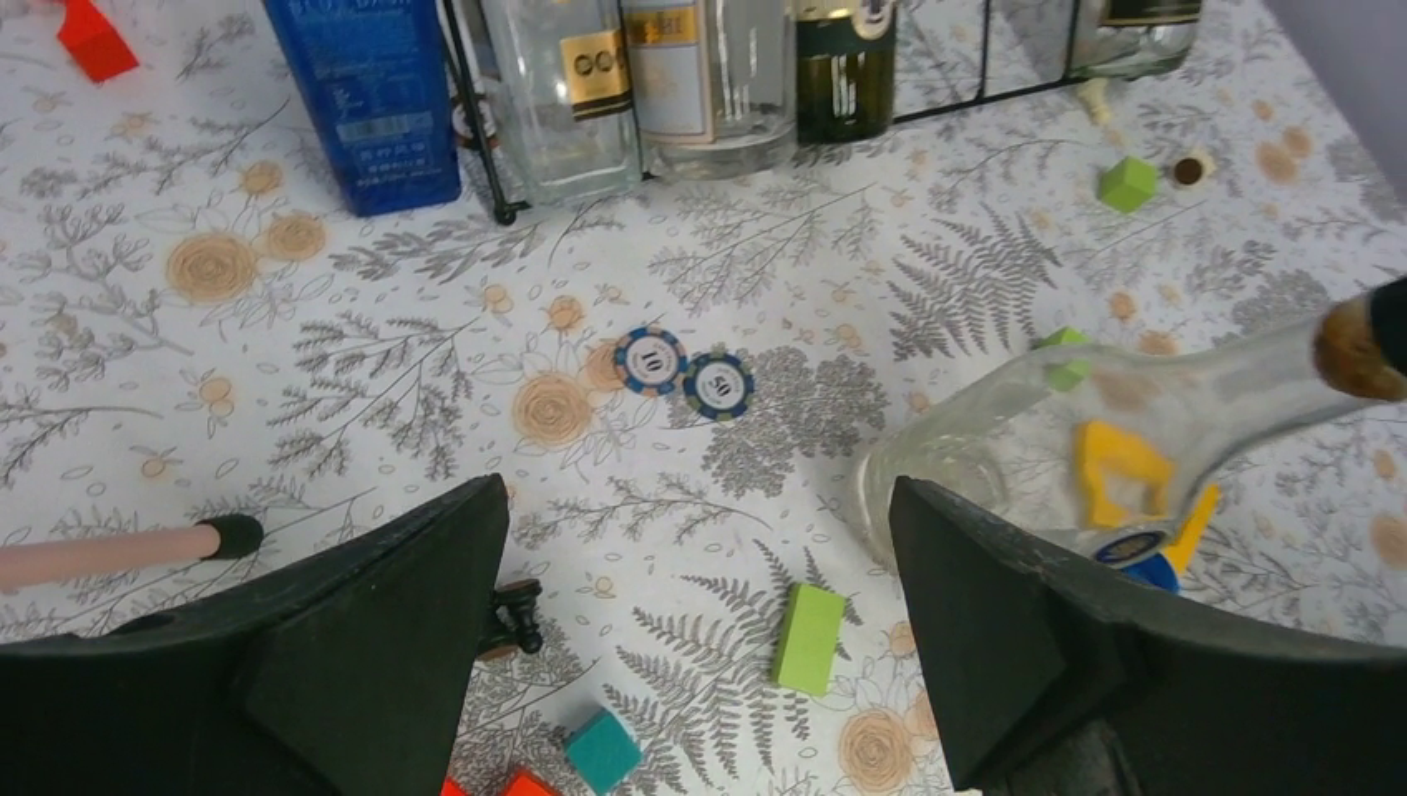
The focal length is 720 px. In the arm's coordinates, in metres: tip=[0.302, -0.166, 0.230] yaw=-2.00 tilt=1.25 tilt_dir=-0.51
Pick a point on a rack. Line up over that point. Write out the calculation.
Rack: at (510, 206)
Going straight down, the gripper lands at: (595, 598)
Gap right in the image ~ -0.059 m
Gap up in the image ~ 0.199 m
Image right, in the arm's axes = (cos(yaw), sin(yaw)) = (cos(-2.00), sin(-2.00)) = (-0.416, -0.909)
Image up, in the arm's axes = (-sin(yaw), cos(yaw)) = (0.909, -0.416)
Move = gap right * image right + gap up * image up = -0.059 * (-0.416, -0.909) + 0.199 * (0.909, -0.416) = (0.205, -0.029) m
Goal = tip + move = (0.302, -0.166) + (0.205, -0.029) = (0.507, -0.195) m
Length of the move = sqrt(0.205**2 + (-0.029)**2) = 0.207 m
Already lined up (within 0.02 m)? 0.207 >= 0.02, so no
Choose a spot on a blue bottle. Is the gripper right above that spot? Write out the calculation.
Blue bottle: at (364, 48)
Going straight down, the gripper lands at: (595, 598)
Gap right in the image ~ -0.114 m
Gap up in the image ~ 0.194 m
Image right, in the arm's axes = (cos(yaw), sin(yaw)) = (cos(-2.00), sin(-2.00)) = (-0.416, -0.909)
Image up, in the arm's axes = (-sin(yaw), cos(yaw)) = (0.909, -0.416)
Move = gap right * image right + gap up * image up = -0.114 * (-0.416, -0.909) + 0.194 * (0.909, -0.416) = (0.224, 0.023) m
Goal = tip + move = (0.302, -0.166) + (0.224, 0.023) = (0.526, -0.143) m
Length of the move = sqrt(0.224**2 + 0.023**2) = 0.225 m
Lined up (within 0.02 m)? 0.225 >= 0.02, so no
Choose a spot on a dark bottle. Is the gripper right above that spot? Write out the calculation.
Dark bottle: at (837, 45)
Going straight down, the gripper lands at: (595, 598)
Gap right in the image ~ 0.103 m
Gap up in the image ~ 0.284 m
Image right, in the arm's axes = (cos(yaw), sin(yaw)) = (cos(-2.00), sin(-2.00)) = (-0.416, -0.909)
Image up, in the arm's axes = (-sin(yaw), cos(yaw)) = (0.909, -0.416)
Move = gap right * image right + gap up * image up = 0.103 * (-0.416, -0.909) + 0.284 * (0.909, -0.416) = (0.215, -0.212) m
Goal = tip + move = (0.302, -0.166) + (0.215, -0.212) = (0.517, -0.378) m
Length of the move = sqrt(0.215**2 + (-0.212)**2) = 0.302 m
Lined up (within 0.02 m)? 0.302 >= 0.02, so no
